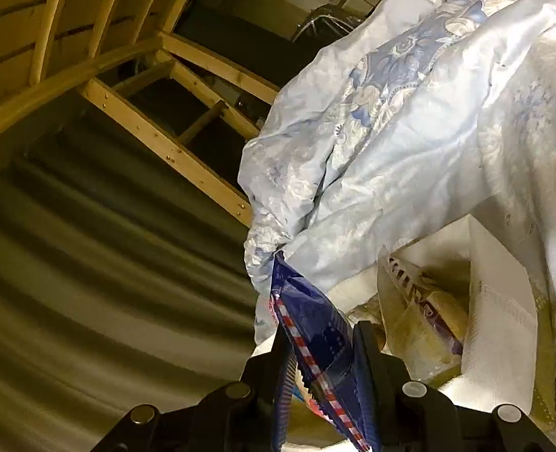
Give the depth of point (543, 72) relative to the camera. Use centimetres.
about 15.2cm
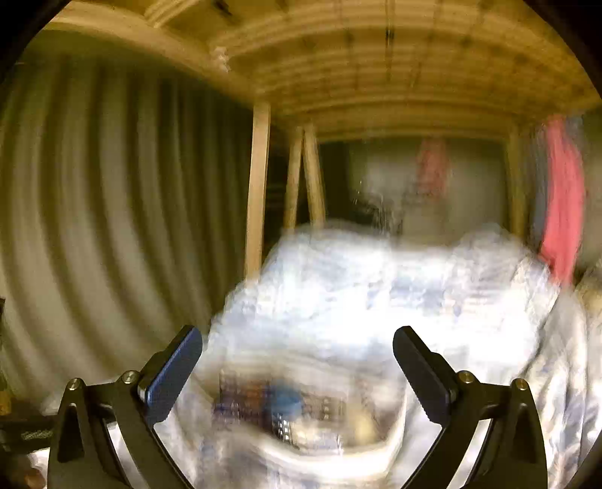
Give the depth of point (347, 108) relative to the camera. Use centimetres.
about 75.0cm
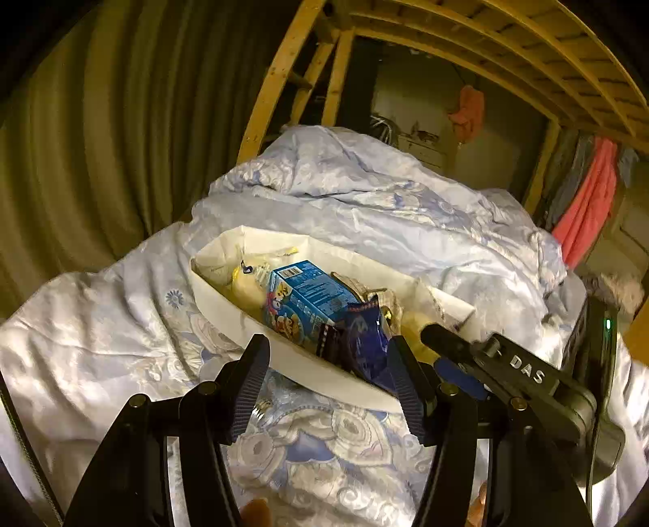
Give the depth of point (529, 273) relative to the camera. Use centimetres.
about 47.9cm
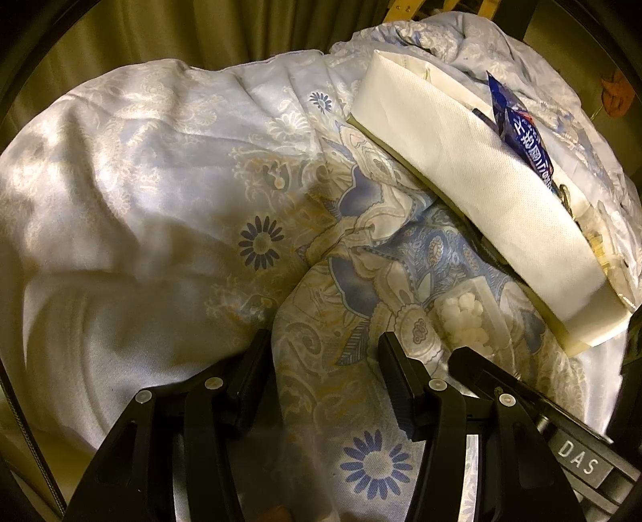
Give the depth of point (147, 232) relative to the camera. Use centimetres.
about 9.6cm
